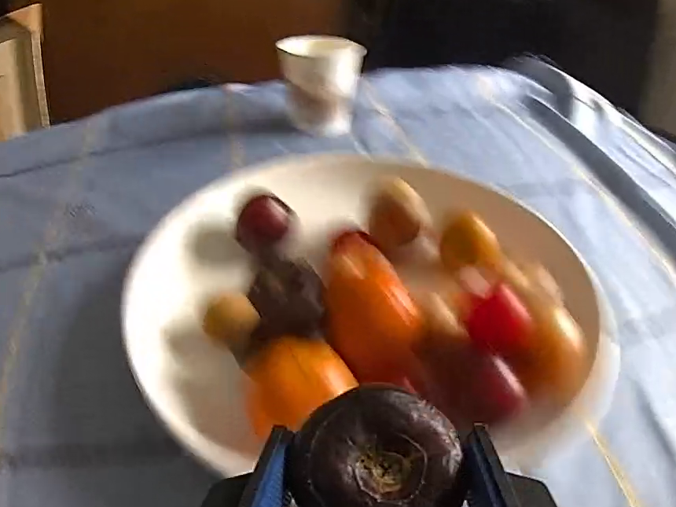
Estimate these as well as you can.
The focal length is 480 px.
Q: How wide do my fingers need to spread to hold the red fruit @ [500, 321]? Answer in centimetres.
A: 2.8
Q: Could you figure out which of the red fruit @ [500, 321] and the paper cup is farther away?
A: paper cup
